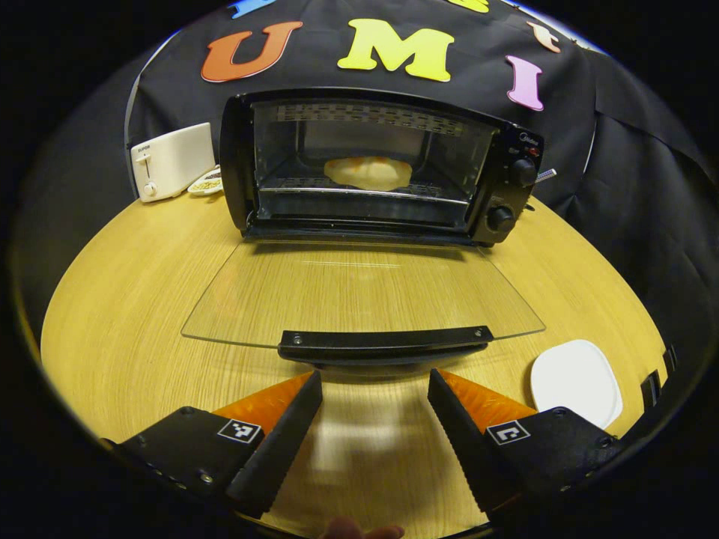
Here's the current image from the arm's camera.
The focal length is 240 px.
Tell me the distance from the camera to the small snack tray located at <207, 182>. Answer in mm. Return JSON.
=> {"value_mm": 379}
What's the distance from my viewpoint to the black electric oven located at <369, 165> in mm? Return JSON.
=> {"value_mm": 226}
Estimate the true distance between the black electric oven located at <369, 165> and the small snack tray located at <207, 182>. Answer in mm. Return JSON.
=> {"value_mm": 360}
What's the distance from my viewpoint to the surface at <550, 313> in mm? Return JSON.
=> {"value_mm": 190}
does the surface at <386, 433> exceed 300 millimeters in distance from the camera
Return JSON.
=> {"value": false}
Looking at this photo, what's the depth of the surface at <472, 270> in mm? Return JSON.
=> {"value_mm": 240}
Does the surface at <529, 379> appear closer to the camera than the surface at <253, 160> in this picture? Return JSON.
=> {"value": true}
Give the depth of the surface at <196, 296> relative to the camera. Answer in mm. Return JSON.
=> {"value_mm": 182}
